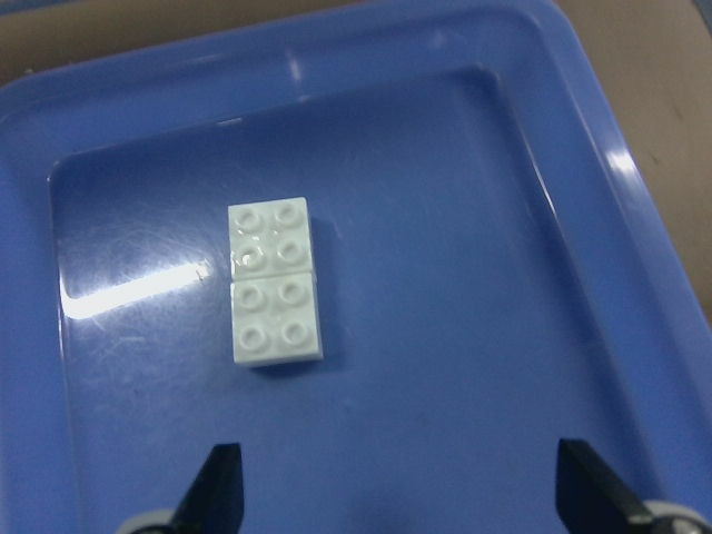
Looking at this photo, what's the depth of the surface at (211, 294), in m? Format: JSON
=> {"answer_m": 0.221}
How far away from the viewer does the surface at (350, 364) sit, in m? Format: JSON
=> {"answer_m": 0.211}
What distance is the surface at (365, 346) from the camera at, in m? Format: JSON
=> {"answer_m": 0.213}
